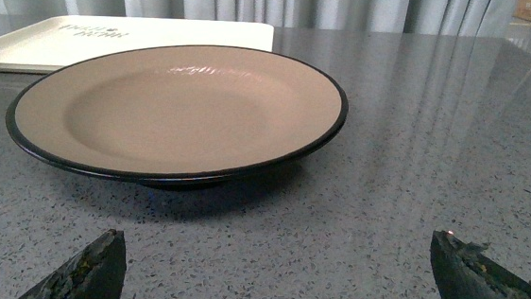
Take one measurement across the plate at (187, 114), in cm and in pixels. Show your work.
Actual size ≈ 20.2 cm
Edges: (8, 129), (347, 104)
Size in pixels = √((347 − 8)² + (129 − 104)²) = 340 px
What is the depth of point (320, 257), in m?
0.193
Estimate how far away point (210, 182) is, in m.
0.172
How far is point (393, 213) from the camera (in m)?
0.226
